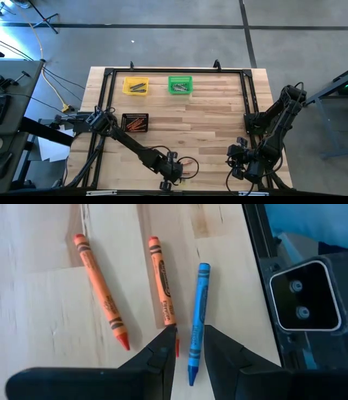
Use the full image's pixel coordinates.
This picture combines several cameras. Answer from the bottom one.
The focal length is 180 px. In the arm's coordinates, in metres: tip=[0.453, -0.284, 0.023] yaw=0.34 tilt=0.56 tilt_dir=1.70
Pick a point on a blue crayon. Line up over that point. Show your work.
Blue crayon: at (198, 315)
Where the gripper would land: (183, 335)
Error right in the picture ≈ 0.009 m
Error up in the picture ≈ 0.015 m
Picture right, in the arm's axes = (cos(yaw), sin(yaw)) = (cos(0.34), sin(0.34)) = (0.943, 0.333)
Picture up, in the arm's axes = (-sin(yaw), cos(yaw)) = (-0.333, 0.943)
Move = error right · picture right + error up · picture up = 0.009 · (0.943, 0.333) + 0.015 · (-0.333, 0.943) = (0.003, 0.017) m
Goal = tip + move = (0.453, -0.284) + (0.003, 0.017) = (0.456, -0.267) m
Length of the move = √(0.003² + 0.017²) = 0.017 m
Lined up to begin with (within 0.02 m)? 0.017 < 0.02, so yes
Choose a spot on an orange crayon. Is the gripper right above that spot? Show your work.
Orange crayon: at (162, 285)
Where the gripper would land: (183, 335)
Error right in the picture ≈ -0.017 m
Error up in the picture ≈ 0.036 m
Picture right, in the arm's axes = (cos(yaw), sin(yaw)) = (cos(0.34), sin(0.34)) = (0.943, 0.333)
Picture up, in the arm's axes = (-sin(yaw), cos(yaw)) = (-0.333, 0.943)
Move = error right · picture right + error up · picture up = -0.017 · (0.943, 0.333) + 0.036 · (-0.333, 0.943) = (-0.028, 0.028) m
Goal = tip + move = (0.453, -0.284) + (-0.028, 0.028) = (0.425, -0.256) m
Length of the move = √((-0.028)² + 0.028²) = 0.040 m
Lined up (within 0.02 m)? 0.040 ≥ 0.02, so no
